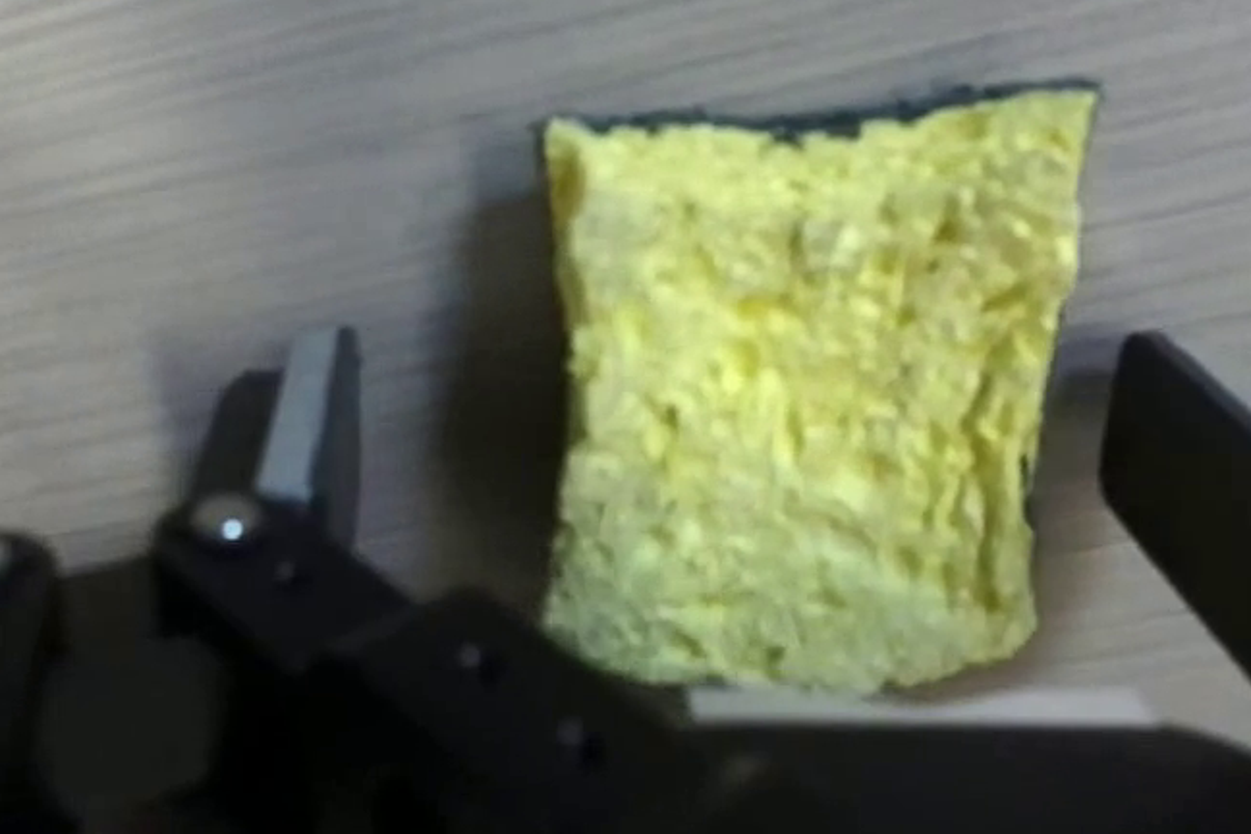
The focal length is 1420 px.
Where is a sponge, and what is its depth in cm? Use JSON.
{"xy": [815, 267], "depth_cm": 13.4}
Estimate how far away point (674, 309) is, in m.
0.137
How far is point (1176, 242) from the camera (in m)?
0.152
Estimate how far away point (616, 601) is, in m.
0.145
